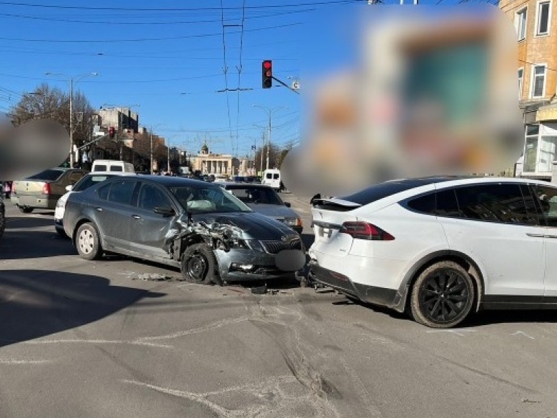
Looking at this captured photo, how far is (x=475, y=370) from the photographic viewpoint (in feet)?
16.3

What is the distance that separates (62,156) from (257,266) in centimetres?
564

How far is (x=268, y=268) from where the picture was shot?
25.3 ft

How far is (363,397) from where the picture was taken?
4236 millimetres

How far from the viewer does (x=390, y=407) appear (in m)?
4.08

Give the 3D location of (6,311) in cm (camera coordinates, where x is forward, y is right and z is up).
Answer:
(604, -290, -109)

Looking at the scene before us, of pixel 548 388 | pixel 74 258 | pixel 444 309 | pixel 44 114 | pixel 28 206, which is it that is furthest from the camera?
pixel 44 114

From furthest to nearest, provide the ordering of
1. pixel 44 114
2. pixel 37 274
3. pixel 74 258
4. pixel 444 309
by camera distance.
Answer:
pixel 44 114 → pixel 74 258 → pixel 37 274 → pixel 444 309

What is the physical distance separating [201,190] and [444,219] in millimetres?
4258

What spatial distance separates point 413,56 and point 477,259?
409cm

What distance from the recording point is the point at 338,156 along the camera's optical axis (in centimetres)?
1036

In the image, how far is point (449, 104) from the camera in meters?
8.43

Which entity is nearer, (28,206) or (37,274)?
(37,274)

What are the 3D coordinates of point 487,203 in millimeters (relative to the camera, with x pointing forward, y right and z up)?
(6489, 2250, 61)

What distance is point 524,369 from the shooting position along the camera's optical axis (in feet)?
16.6

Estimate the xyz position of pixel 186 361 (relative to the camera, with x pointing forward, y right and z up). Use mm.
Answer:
(4773, -759, -1263)

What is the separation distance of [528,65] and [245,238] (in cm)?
2772

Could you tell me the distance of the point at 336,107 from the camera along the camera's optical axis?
34.5ft

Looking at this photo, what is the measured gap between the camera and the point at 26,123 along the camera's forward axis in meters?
11.2

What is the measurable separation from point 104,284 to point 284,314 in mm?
2643

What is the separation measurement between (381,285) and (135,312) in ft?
8.68

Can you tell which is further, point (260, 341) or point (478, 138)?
point (478, 138)
